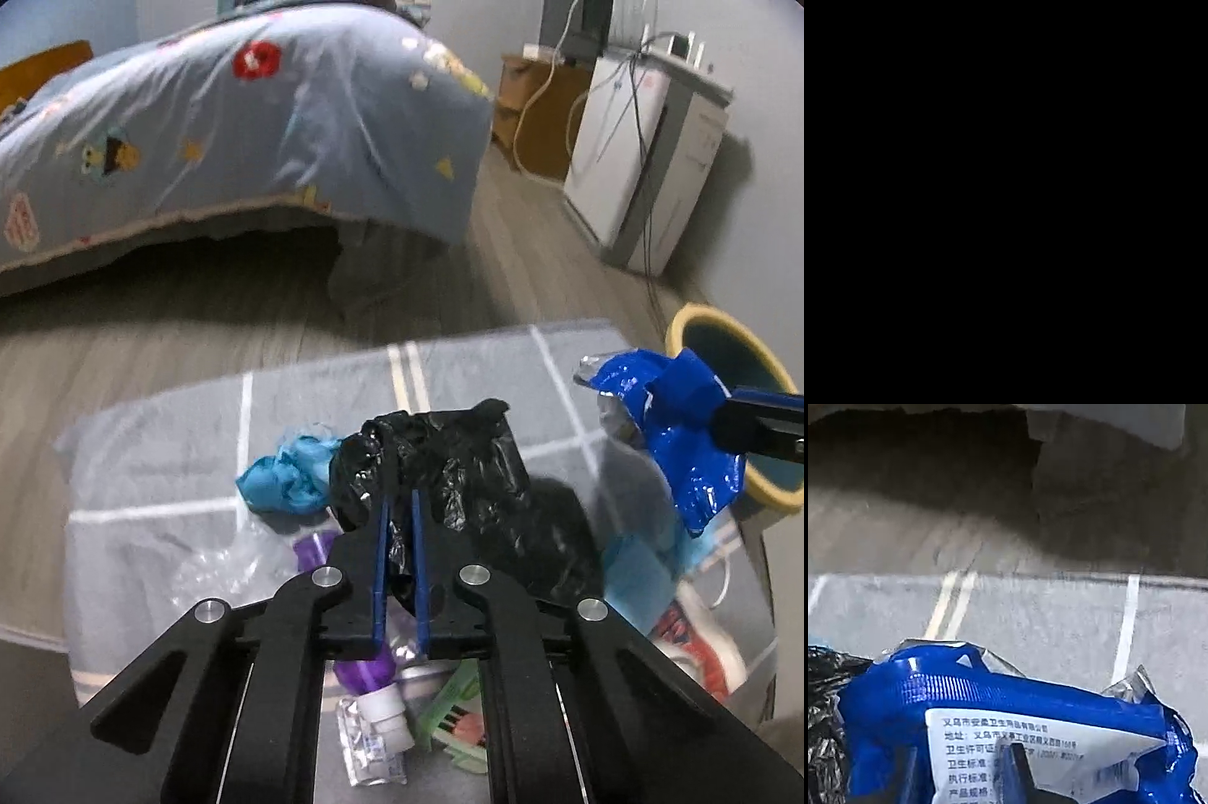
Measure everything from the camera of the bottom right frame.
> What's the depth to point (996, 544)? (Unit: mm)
691 mm
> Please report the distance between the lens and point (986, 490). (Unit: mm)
773 mm
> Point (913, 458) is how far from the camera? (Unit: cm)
87.7 cm
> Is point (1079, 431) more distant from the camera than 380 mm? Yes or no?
Yes
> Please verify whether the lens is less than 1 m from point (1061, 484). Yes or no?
Yes
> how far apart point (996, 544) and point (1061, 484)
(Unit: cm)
13.6 cm
